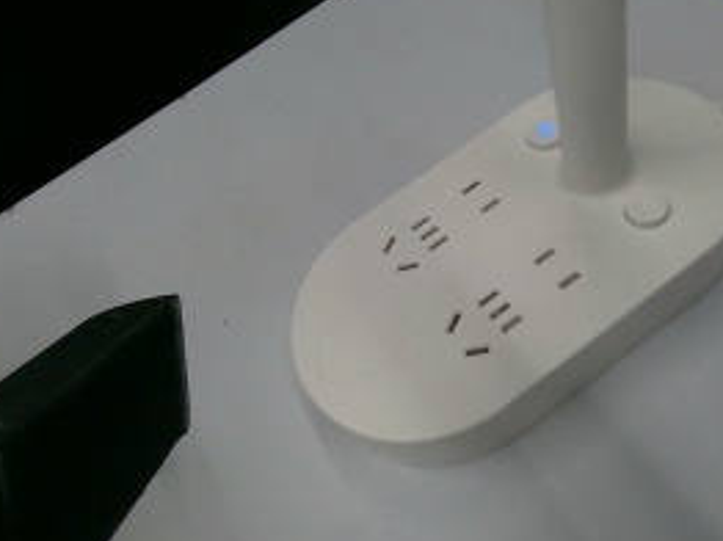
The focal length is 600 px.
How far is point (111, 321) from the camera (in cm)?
8.3
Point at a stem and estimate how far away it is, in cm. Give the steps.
Pixel: (583, 48)
Endpoints: (553, 66), (624, 64)
Span in the image = sqrt((624 - 553)^2 + (66 - 64)^2) = 71 px
Actual span ≈ 2.1 cm
Distance from the camera = focal length * actual span / span in the image = 600 * 2.1 / 71 = 17.7 cm
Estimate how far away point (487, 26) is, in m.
0.334
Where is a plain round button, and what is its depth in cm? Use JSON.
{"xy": [647, 211], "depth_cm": 20.1}
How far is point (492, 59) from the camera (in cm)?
31.7
